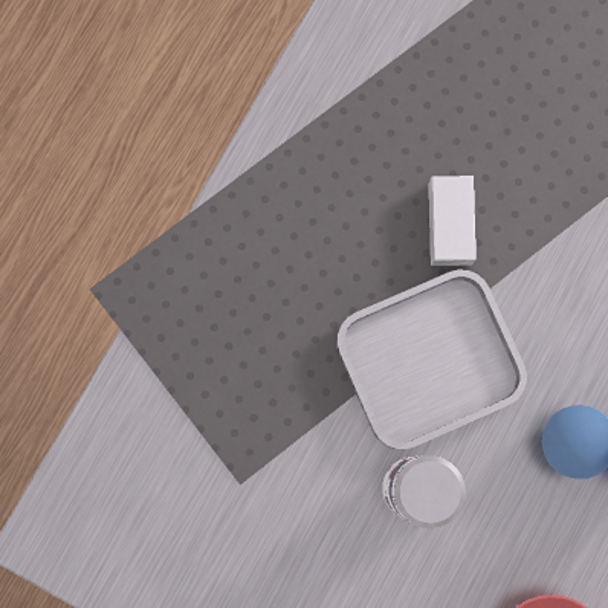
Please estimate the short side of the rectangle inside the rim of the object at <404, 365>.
4 inches.
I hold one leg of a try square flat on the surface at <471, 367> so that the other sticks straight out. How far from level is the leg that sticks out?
90°.
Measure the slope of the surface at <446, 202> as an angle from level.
0°.
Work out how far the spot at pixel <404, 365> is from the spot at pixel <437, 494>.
6 inches.
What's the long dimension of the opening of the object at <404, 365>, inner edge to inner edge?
5 inches.
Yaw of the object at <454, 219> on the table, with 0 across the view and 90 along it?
89°.
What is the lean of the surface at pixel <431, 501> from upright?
90°.
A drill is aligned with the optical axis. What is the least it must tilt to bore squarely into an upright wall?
83°.
